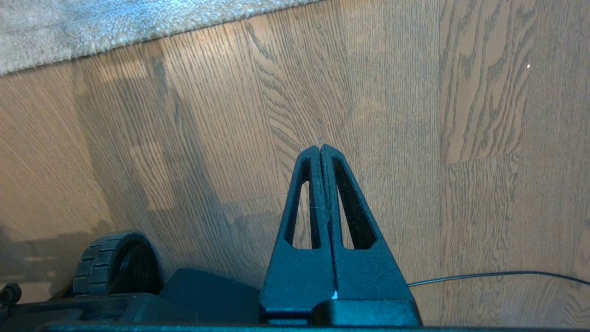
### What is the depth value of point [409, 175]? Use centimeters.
Point [409, 175] is at a depth of 47.4cm.

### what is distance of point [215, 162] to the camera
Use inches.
The estimated depth of point [215, 162] from the camera is 18.7in.

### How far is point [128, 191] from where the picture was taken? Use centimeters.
In camera coordinates, point [128, 191] has a depth of 49.9cm.

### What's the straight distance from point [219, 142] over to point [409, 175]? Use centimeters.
Measured point to point, point [219, 142] and point [409, 175] are 30.6cm apart.

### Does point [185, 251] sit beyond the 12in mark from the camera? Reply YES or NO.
YES.

